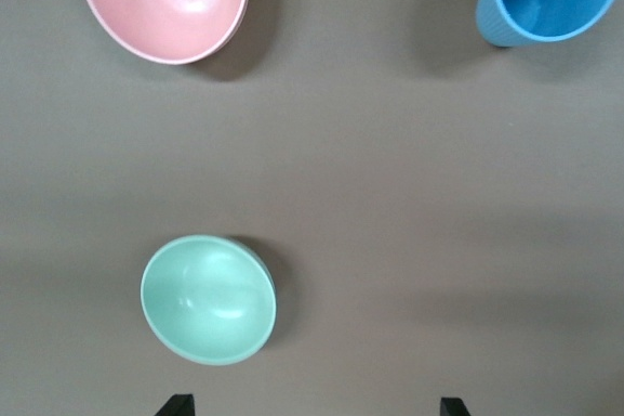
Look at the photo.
From the camera's view, is it false that the blue cup is to the right of the gripper?
Options: yes | no
Answer: no
Suppose the photo fades out column by column, beginning on the right. Is the blue cup gone before the middle of the picture?
Options: yes | no
Answer: yes
